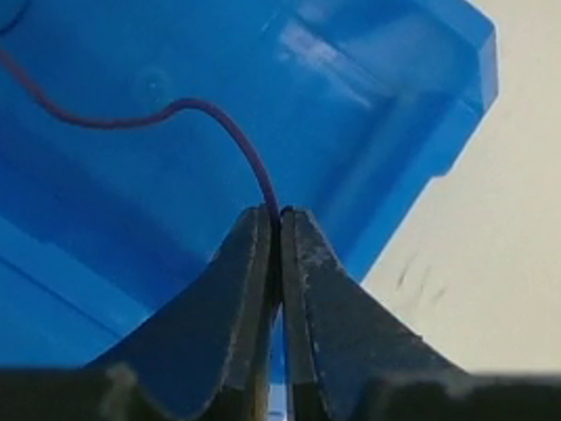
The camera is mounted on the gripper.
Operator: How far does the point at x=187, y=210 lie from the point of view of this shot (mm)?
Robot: About 364 millimeters.
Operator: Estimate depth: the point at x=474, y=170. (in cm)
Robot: About 39.1 centimeters from the camera.
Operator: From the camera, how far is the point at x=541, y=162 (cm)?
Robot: Roughly 39.9 centimeters.
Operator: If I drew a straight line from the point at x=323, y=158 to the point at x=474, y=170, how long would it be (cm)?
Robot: Looks like 7.5 centimeters.
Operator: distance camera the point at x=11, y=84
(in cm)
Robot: Somewhere near 34.5 centimeters.
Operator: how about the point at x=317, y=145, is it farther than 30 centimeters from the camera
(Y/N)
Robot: Y
